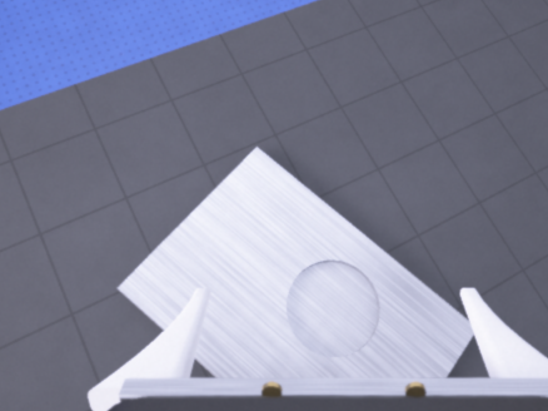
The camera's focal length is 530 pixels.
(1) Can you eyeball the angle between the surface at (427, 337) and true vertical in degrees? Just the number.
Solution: 90
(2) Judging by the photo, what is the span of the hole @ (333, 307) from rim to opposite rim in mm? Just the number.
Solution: 44
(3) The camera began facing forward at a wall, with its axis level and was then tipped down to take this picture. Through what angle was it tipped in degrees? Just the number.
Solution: 71
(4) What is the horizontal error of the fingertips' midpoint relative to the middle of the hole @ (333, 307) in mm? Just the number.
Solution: 15
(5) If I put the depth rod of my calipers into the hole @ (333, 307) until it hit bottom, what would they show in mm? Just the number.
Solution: 5
